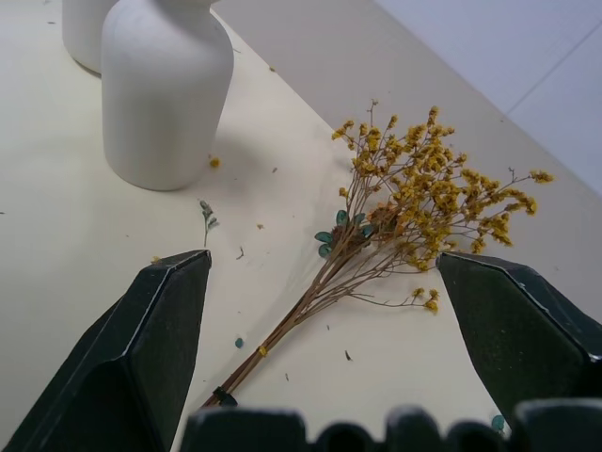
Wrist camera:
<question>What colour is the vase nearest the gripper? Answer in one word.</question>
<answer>White</answer>
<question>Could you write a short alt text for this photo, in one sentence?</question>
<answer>A bunch of dried flowers lies on a pale surface between dark gripper fingers, with vases nearby.</answer>
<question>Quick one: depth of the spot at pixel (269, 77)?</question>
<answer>44.4 centimetres</answer>
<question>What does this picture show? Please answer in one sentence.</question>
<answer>It shows a tied bundle of dried stems and blossoms lying on a tabletop scattered with small plant bits, seen from a gripper's camera with two pale vases at the upper left.</answer>
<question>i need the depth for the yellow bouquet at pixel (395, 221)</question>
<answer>30.8 centimetres</answer>
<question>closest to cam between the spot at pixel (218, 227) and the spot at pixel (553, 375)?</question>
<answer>the spot at pixel (553, 375)</answer>
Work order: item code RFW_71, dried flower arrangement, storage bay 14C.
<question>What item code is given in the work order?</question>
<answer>RFW_71</answer>
